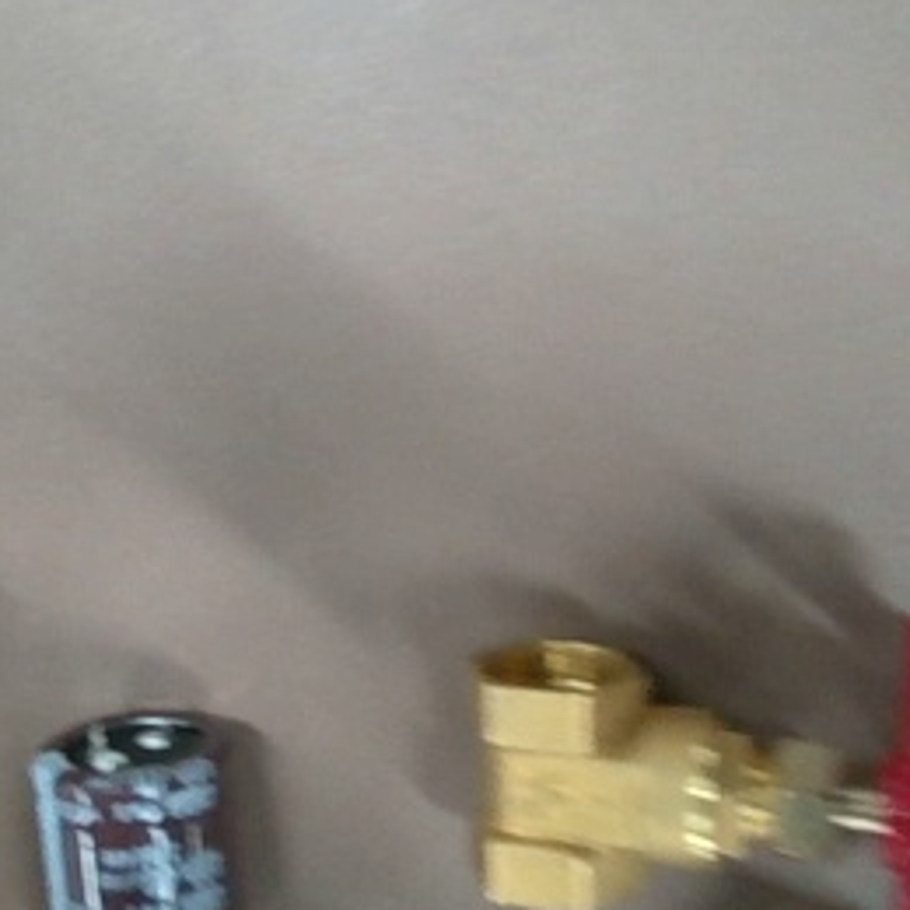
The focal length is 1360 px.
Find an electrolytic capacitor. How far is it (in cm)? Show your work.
Position in the image: (138, 887)
Edge pixels: (47, 899), (236, 882)
Size in pixels = sqrt((236 - 47)**2 + (899 - 882)**2) = 190 px
Real size ~ 2.8 cm
Distance from the camera = focal length * real size / size in pixels = 1360 * 2.8 / 190 = 20.0 cm
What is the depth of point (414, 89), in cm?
20.0
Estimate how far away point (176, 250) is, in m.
0.21
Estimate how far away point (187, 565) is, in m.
0.22
